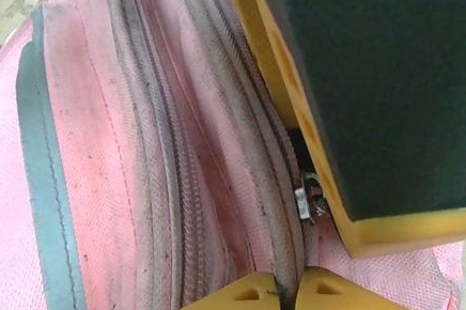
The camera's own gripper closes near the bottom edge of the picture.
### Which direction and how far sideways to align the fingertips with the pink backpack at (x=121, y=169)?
Left by 0.046 metres.

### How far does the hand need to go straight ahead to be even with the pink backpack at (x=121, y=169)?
0.029 metres.

